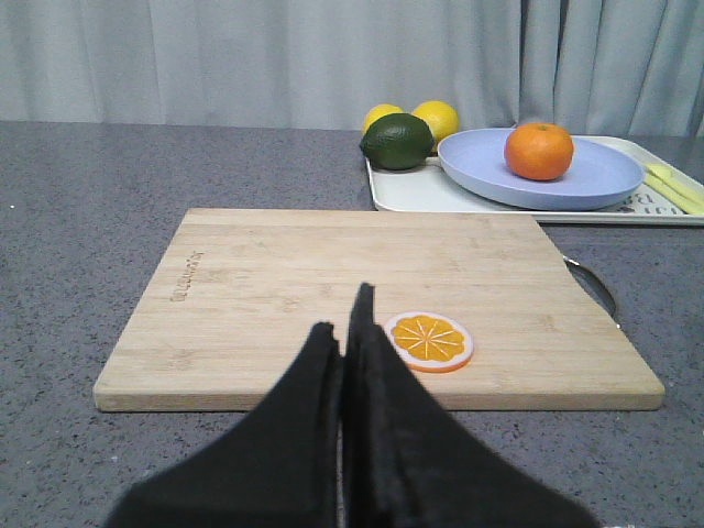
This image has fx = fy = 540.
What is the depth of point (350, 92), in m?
0.80
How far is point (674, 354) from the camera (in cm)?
37.2
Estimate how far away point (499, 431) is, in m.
0.31
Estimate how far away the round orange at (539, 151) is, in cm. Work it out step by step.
Actual size ≈ 6.6 cm
Opposite edges: (539, 122), (539, 179)
Size in the image = 179 - 122 = 57 px
Distance = focal length * actual size / size in the image = 540 * 6.6 / 57 = 62.5 cm
